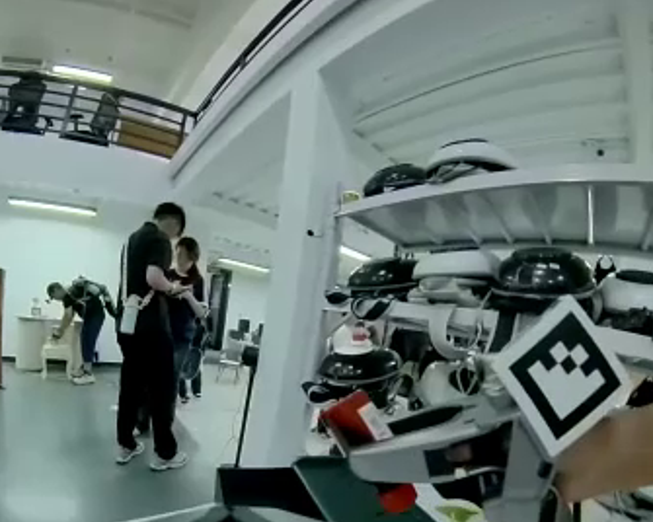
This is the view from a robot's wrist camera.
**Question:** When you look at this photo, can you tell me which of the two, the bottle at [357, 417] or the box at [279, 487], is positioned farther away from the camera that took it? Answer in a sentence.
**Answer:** Between the box at [279, 487] and the bottle at [357, 417], the one that lies farther from the camera is the box.

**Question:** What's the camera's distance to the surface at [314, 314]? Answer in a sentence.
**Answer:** In camera coordinates, the surface at [314, 314] has a depth of 134 centimetres.

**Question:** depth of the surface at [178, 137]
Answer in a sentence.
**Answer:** In this image, the depth of the surface at [178, 137] is roughly 364 centimetres.

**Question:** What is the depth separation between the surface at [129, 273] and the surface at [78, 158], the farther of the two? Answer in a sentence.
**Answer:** The surface at [78, 158] sits deeper in the scene than the surface at [129, 273], by 133 centimetres.

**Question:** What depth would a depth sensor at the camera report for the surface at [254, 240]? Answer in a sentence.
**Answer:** The depth of the surface at [254, 240] is 537 centimetres.

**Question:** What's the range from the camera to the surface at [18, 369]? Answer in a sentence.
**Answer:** The camera sees the surface at [18, 369] at a depth of 227 centimetres.

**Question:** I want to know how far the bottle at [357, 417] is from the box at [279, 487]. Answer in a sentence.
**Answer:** The bottle at [357, 417] and the box at [279, 487] are 27 centimetres apart.

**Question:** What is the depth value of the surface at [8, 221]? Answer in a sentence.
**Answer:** From the lens, the surface at [8, 221] is about 272 centimetres away.

